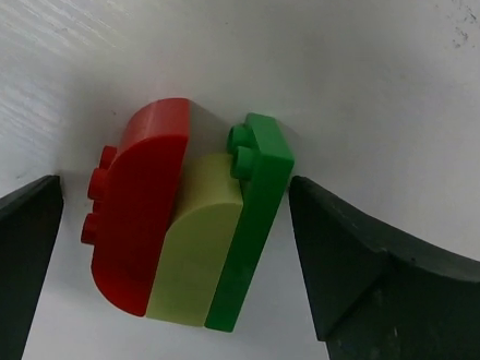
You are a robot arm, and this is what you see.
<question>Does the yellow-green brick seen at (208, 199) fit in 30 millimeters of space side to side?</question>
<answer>Yep</answer>
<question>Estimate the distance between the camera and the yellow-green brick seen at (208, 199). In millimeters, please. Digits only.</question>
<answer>114</answer>
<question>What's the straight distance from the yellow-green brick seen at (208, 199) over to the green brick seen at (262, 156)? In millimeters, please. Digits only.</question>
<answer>18</answer>
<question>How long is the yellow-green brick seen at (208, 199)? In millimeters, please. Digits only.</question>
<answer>53</answer>
